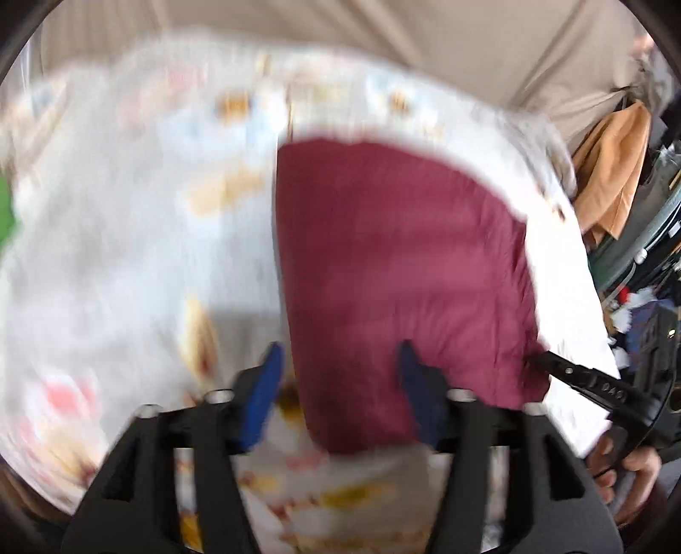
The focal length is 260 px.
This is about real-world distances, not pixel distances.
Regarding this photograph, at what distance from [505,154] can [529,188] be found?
0.344 feet

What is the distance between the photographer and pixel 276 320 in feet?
0.82

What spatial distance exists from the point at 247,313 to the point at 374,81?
0.54 m

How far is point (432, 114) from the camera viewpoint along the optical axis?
482 millimetres

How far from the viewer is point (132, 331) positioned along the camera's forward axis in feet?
0.68

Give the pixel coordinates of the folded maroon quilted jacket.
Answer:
[400,264]

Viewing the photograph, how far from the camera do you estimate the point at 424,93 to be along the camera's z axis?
50.9 cm

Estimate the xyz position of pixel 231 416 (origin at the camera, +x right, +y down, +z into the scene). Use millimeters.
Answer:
(-34, 43, 67)

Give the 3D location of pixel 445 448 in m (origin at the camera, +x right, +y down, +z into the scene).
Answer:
(0.033, 0.054, 0.063)

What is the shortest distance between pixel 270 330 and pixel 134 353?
0.15m

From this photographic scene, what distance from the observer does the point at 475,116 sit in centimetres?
54.0

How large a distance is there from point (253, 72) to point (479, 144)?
54.3 centimetres

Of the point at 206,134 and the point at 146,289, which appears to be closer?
the point at 146,289

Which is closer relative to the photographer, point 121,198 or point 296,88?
point 121,198

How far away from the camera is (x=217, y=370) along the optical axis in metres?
0.22

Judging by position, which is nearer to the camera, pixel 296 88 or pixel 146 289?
pixel 146 289

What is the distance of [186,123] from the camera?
0.34m

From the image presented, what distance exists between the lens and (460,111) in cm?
52.9
